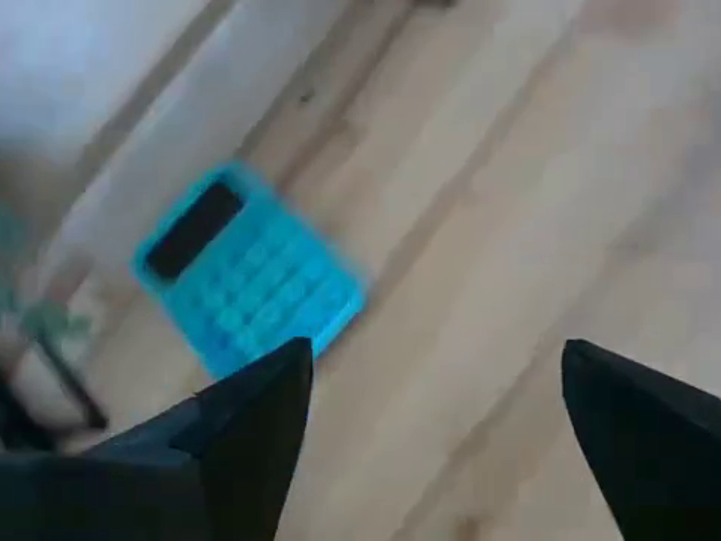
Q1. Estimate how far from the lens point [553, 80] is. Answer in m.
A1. ~0.327 meters

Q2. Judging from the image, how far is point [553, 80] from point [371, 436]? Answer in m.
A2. ~0.265 meters

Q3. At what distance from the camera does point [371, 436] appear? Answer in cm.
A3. ~29.9 centimeters

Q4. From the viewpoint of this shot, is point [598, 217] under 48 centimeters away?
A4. Yes

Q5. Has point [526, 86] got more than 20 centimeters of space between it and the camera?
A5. Yes

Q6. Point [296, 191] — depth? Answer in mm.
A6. ~366 millimeters

